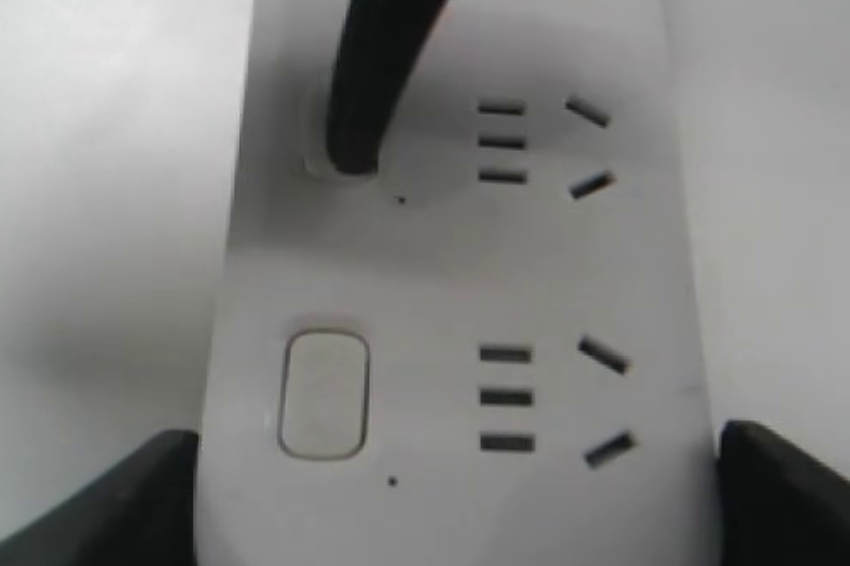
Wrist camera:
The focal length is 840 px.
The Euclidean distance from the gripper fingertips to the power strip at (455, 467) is 1.6 cm.
